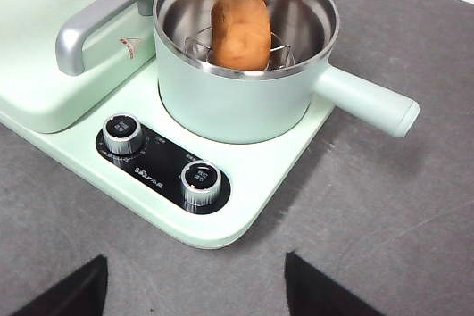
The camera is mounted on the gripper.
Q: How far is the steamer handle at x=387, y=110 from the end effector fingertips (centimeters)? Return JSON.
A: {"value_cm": 25.4}
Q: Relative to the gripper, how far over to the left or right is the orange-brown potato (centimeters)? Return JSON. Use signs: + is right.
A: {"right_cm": 3.7}
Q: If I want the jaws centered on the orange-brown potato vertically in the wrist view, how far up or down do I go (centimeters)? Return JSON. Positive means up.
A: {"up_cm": 7.0}
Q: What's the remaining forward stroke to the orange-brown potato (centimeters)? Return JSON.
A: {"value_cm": 25.9}
